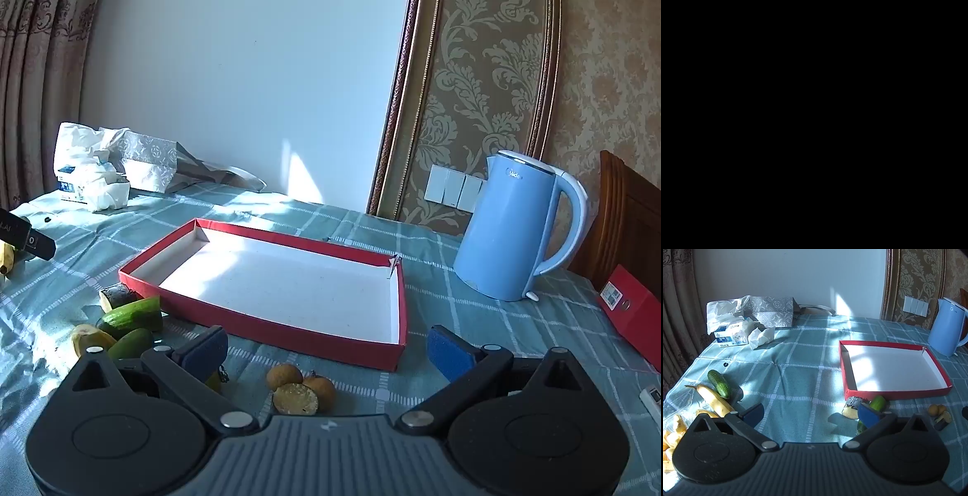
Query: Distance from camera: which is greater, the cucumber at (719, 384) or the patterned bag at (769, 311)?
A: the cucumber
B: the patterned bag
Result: B
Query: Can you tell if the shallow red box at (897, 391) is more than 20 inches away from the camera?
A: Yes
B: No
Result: B
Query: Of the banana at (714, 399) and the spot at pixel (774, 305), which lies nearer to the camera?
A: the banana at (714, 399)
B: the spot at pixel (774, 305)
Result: A
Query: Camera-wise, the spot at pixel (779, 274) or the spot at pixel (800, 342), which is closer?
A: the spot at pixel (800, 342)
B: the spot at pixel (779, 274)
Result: A
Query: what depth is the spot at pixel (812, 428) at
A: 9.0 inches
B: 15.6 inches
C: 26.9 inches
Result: A
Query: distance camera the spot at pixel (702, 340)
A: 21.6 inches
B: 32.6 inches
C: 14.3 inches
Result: B
